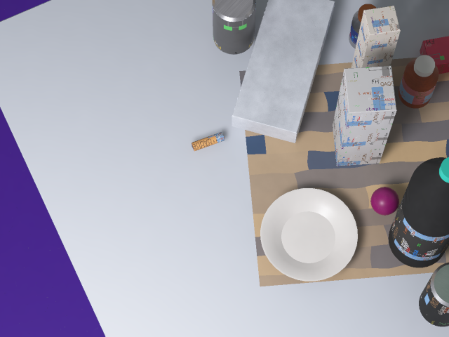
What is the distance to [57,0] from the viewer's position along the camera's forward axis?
199.6 cm

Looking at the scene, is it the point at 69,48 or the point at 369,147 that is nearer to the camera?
the point at 369,147

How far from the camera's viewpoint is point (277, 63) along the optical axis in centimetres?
190.9

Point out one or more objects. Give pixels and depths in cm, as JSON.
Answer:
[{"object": "box", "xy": [283, 67], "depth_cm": 190.6}]

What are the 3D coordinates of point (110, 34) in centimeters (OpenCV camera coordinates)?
(-18.2, -21.5, 197.5)

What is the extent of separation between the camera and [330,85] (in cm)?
194.2

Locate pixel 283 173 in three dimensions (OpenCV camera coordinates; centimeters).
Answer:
(9.1, 0.8, 189.1)

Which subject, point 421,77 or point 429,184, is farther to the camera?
point 421,77

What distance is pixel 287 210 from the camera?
186.1 cm

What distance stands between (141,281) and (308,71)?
412 millimetres

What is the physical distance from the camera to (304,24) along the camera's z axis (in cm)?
193.2

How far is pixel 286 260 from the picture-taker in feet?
6.017

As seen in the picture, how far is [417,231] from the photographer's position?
1.693 meters

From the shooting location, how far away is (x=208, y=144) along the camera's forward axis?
1897 millimetres

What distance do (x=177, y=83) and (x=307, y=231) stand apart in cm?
31.5

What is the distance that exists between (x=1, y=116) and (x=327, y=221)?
1.239 m

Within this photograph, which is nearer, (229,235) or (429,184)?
(429,184)

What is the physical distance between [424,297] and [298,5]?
0.505m
